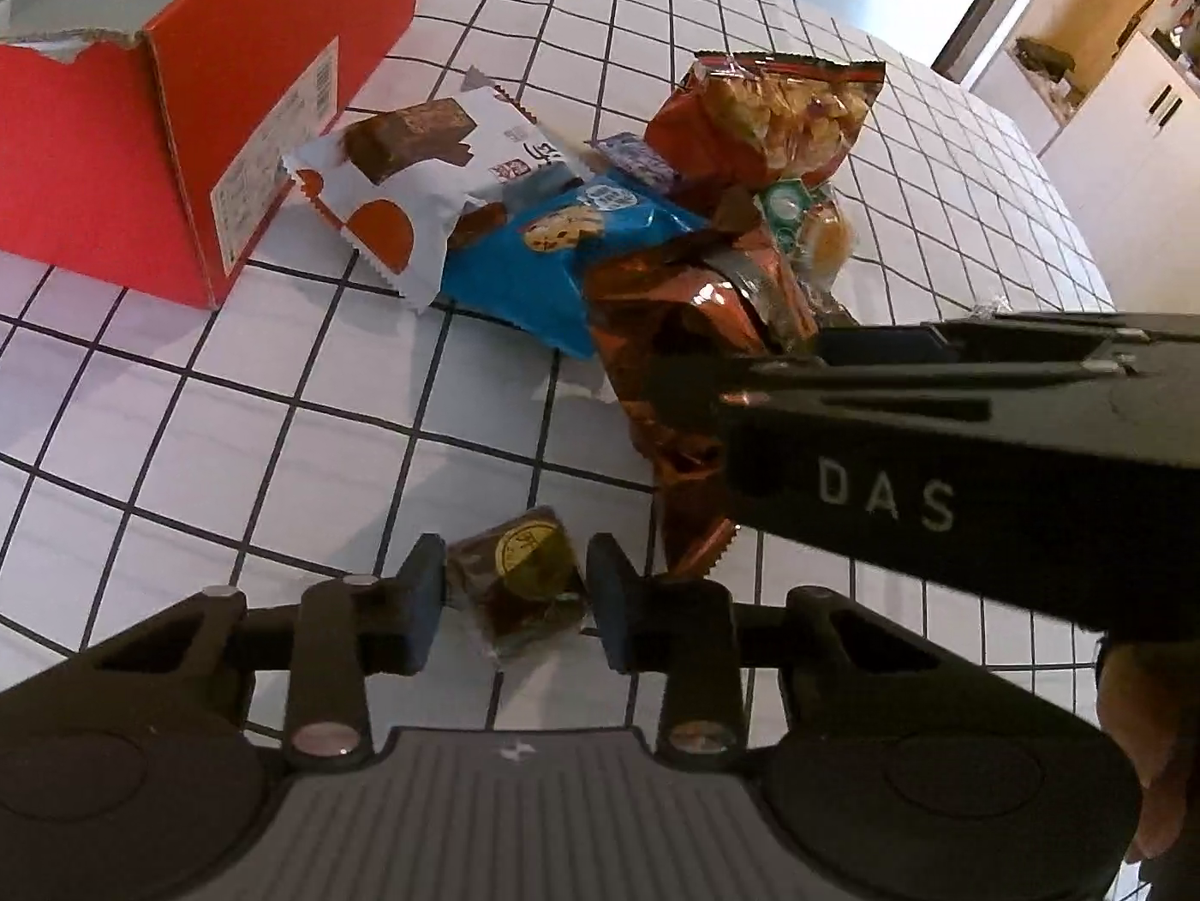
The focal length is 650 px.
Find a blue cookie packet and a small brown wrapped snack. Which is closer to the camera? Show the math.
Blue cookie packet: at (566, 255), depth ≈ 18.4 cm
Small brown wrapped snack: at (523, 589), depth ≈ 13.6 cm
Comparison: 13.6 < 18.4
Closer: small brown wrapped snack
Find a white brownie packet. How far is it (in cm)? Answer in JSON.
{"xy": [420, 169], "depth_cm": 19.7}
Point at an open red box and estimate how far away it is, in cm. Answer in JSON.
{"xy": [121, 169], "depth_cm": 13.6}
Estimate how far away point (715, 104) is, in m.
0.201
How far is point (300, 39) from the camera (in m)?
0.179
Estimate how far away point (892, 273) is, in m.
0.273
